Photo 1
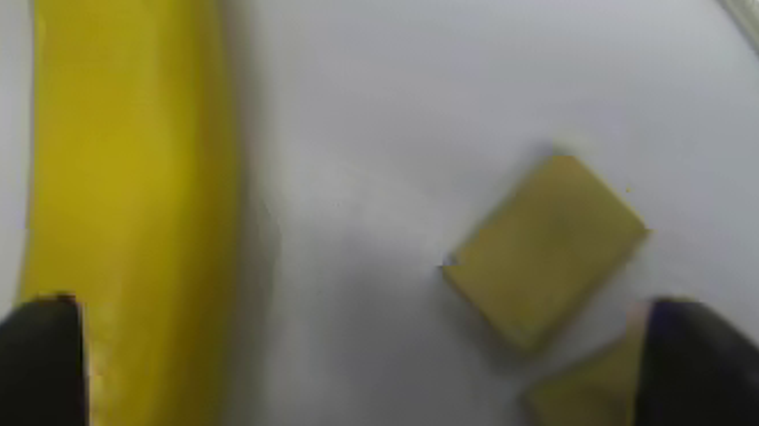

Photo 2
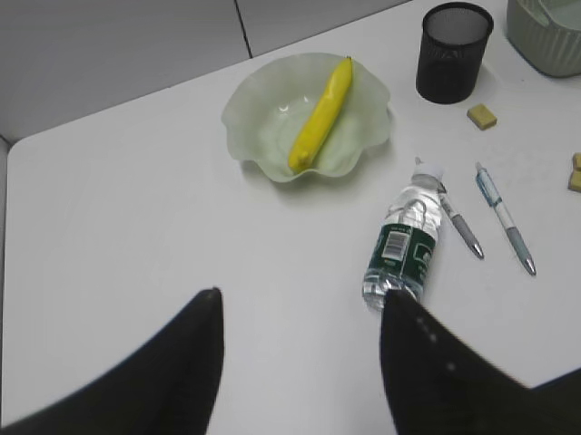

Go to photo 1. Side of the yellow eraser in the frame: right.
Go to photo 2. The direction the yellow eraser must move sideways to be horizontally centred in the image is left.
